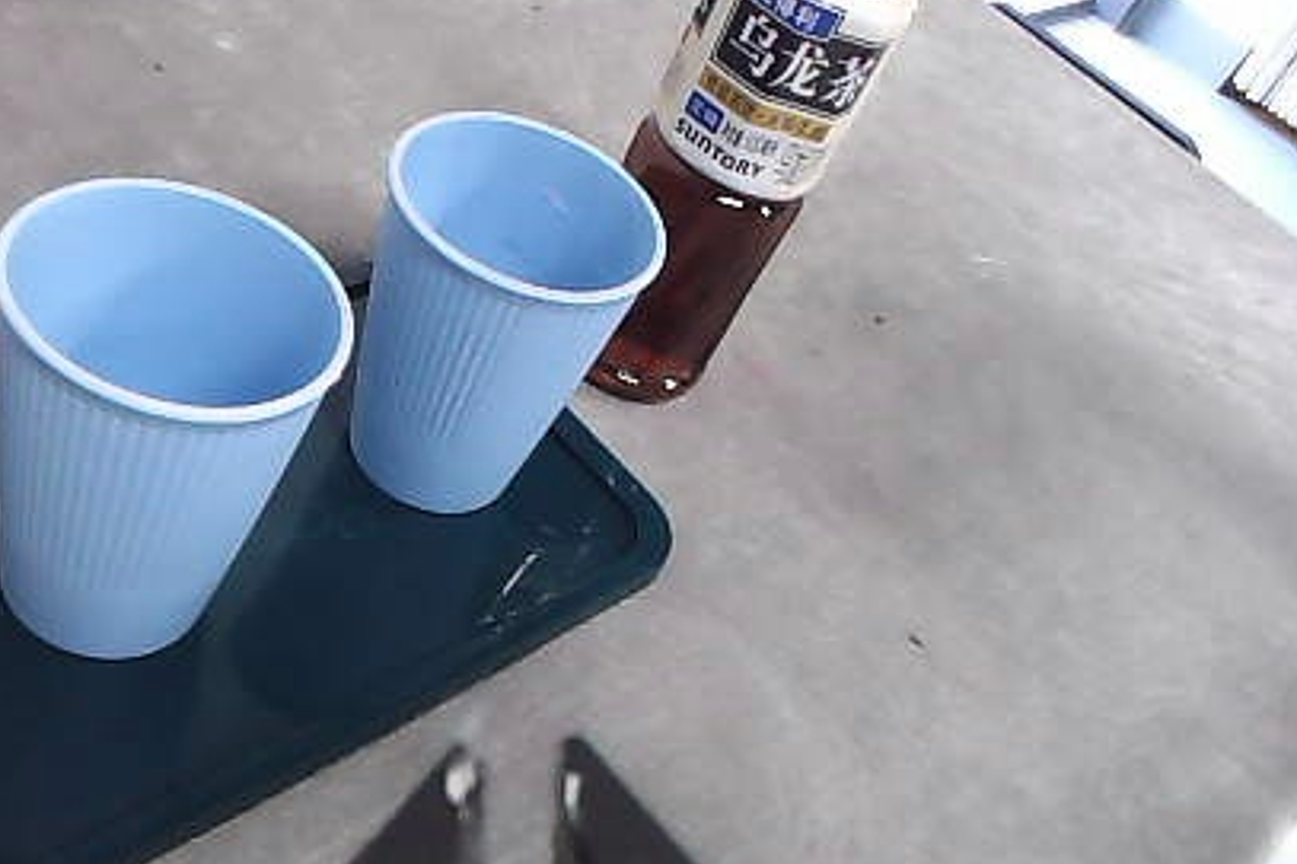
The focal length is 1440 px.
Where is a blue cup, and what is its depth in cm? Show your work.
Pixel: (173, 333)
Opposite edges: (170, 182), (177, 638)
Size in the image = sqrt((177 - 170)^2 + (638 - 182)^2) = 456 px
True size: about 12.2 cm
Distance from the camera = focal length * true size / size in the image = 1440 * 12.2 / 456 = 38.5 cm
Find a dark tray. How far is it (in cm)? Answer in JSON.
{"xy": [4, 773], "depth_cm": 36.0}
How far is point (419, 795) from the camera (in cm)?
10.8
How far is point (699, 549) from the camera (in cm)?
50.9
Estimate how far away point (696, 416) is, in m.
0.562
